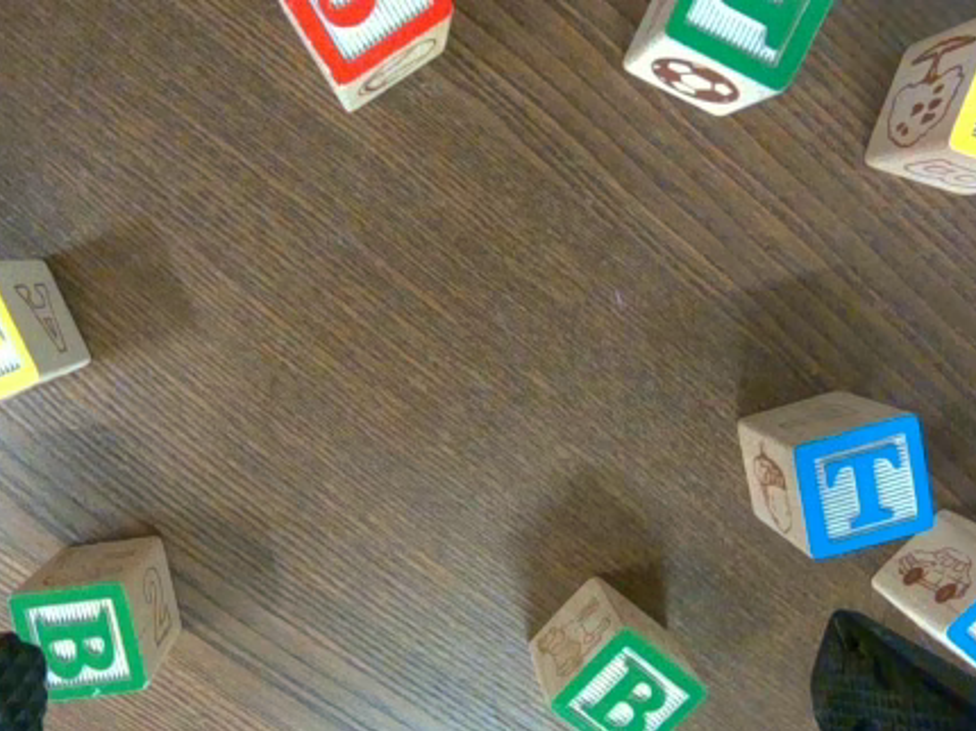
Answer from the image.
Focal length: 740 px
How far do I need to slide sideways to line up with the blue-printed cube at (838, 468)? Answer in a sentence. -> The horizontal offset in the image from the tool tip to the blue-printed cube at (838, 468) is 10.4 centimeters to the right.
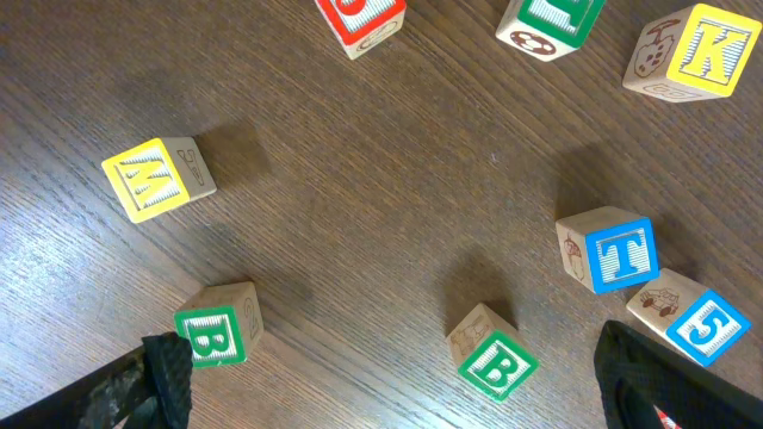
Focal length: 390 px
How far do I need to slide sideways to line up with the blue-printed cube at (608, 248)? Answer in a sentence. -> The horizontal offset in the image from the tool tip to the blue-printed cube at (608, 248) is 10.4 centimeters to the right.
